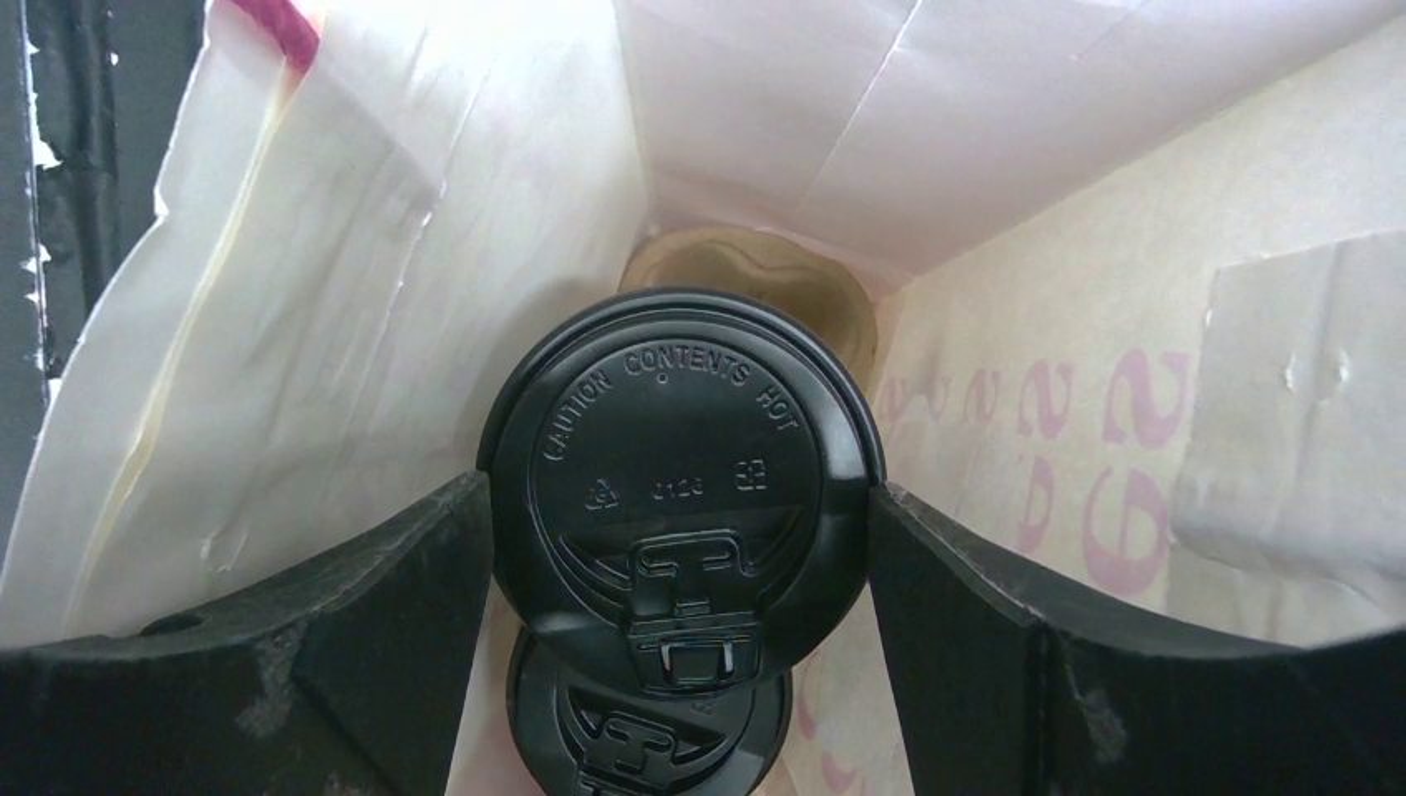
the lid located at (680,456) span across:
7.7 cm
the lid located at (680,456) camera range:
14.0 cm
